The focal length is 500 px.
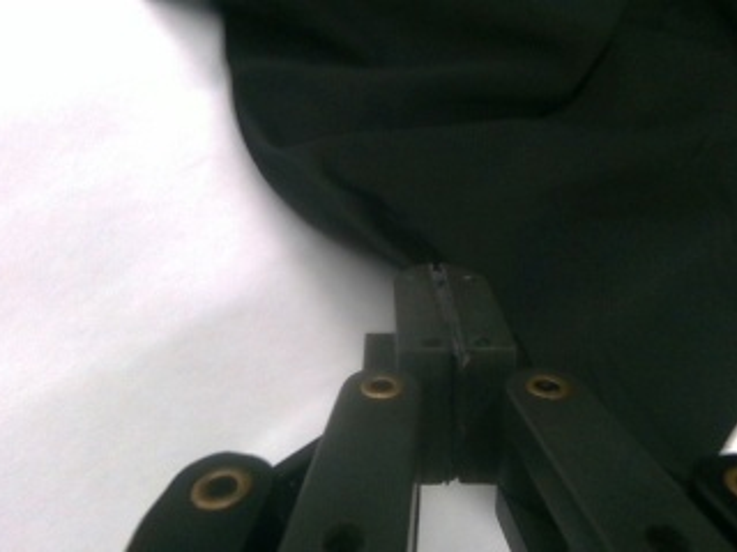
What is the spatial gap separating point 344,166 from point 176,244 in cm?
4.9

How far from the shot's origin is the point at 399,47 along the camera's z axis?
6.31 inches

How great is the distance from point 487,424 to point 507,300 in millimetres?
51

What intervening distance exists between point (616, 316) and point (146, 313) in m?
0.13

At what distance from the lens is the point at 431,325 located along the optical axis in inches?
3.34

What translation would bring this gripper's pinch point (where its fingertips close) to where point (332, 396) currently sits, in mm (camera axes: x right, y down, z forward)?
(-23, 23, 15)

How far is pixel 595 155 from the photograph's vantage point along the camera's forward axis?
0.16 meters

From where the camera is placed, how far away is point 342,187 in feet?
0.41

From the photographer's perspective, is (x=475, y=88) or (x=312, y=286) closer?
(x=312, y=286)

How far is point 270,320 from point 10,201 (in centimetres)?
7.1

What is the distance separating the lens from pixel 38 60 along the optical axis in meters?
0.14

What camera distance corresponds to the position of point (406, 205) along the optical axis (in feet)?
0.41

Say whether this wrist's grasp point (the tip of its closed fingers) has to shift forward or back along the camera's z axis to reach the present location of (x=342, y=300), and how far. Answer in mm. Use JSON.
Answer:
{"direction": "forward", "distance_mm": 26}

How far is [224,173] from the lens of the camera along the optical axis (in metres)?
0.14

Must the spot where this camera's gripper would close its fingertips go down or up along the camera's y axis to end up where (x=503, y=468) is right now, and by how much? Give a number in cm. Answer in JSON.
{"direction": "down", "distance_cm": 2.2}

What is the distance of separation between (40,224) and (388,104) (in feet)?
0.32

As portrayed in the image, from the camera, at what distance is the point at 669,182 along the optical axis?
170 mm

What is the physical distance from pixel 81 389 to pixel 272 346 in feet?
0.14

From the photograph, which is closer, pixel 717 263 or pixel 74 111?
pixel 74 111

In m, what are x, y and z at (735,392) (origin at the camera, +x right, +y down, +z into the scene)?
(0.116, 0.037, 0.152)

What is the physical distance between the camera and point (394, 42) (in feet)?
0.53

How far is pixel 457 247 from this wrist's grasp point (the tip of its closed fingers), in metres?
0.02

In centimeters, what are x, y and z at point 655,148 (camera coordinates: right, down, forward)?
(10.2, -4.5, 17.3)

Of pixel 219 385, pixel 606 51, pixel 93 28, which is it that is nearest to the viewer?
pixel 219 385

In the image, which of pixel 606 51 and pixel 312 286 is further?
pixel 606 51

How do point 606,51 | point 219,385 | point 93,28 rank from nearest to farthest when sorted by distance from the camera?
point 219,385 → point 93,28 → point 606,51

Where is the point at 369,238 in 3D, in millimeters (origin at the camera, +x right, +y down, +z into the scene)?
(0, -9, 122)
